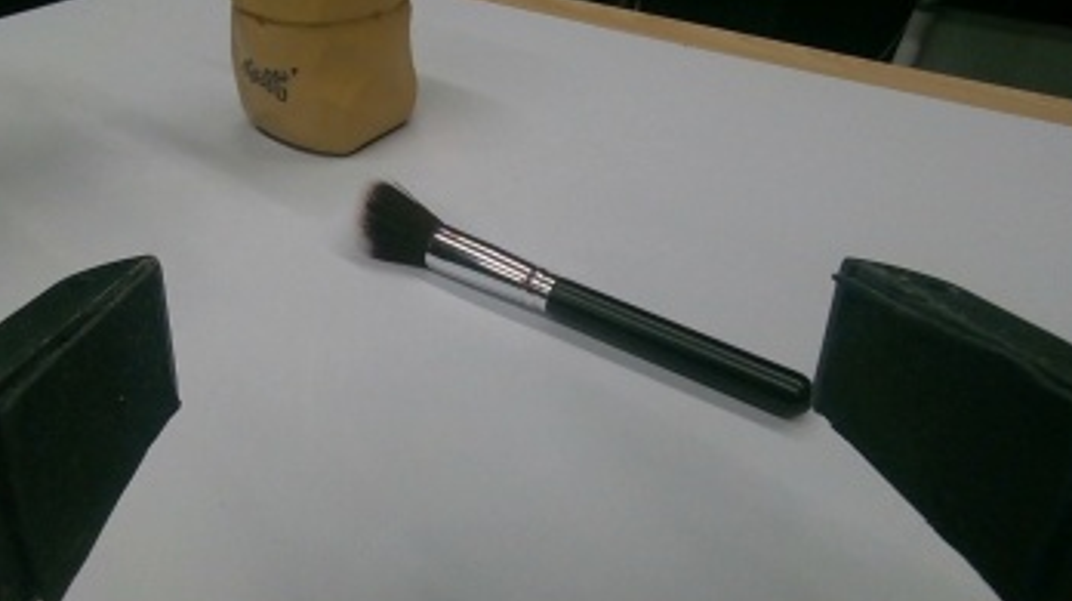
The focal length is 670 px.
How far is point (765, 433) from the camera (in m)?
0.172
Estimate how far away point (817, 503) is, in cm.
15.6
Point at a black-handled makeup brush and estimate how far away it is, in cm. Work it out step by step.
Location: (574, 303)
Endpoints: (362, 211), (798, 413)
Size in the image = √((798 - 362)² + (413 - 211)²) = 481 px
Physical size ≈ 14.3 cm
Distance = focal length × physical size / size in the image = 670 × 14.3 / 481 = 19.9 cm
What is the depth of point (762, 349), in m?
0.195
